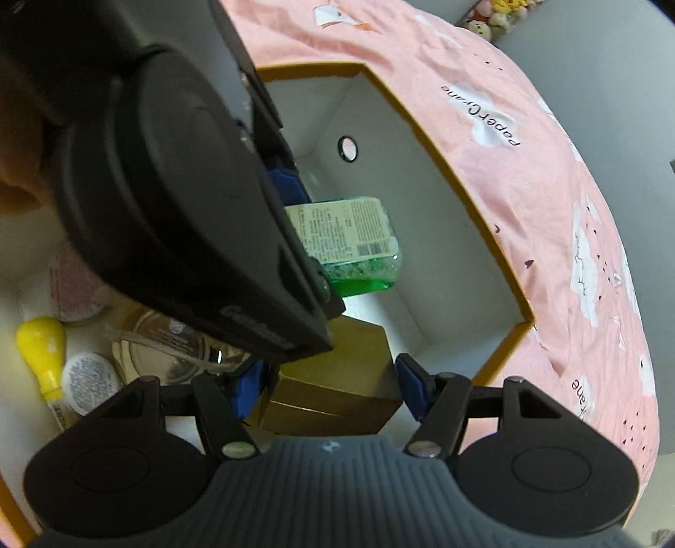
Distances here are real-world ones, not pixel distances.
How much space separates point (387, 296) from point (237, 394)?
192 mm

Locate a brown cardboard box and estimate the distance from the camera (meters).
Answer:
[337,379], 0.115 meters

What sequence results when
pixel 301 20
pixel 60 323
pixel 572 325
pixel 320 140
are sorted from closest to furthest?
pixel 60 323
pixel 320 140
pixel 301 20
pixel 572 325

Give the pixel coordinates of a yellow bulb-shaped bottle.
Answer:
(41,350)

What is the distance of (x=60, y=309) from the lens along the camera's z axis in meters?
0.16

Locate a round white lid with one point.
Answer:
(90, 381)

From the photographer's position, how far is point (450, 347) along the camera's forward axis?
22.5 centimetres

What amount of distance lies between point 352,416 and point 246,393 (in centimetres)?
4.4

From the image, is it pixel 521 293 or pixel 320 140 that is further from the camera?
pixel 320 140

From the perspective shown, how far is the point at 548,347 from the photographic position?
34.4 cm

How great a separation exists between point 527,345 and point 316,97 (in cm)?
26.8

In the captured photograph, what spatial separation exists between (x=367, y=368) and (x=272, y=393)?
1.55 inches

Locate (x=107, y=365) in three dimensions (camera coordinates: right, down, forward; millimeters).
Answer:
(-131, 45, 152)

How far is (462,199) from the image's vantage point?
0.606 ft

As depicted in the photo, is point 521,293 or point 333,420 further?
point 521,293

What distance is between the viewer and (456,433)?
6.4 cm

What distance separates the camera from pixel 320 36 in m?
0.31

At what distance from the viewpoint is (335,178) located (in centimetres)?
27.1

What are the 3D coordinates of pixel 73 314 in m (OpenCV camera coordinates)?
(-0.169, 0.017, 0.161)

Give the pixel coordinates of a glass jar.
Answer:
(165, 341)

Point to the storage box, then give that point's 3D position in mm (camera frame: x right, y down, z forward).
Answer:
(456, 176), at (82, -71, 182)

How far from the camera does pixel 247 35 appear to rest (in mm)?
258
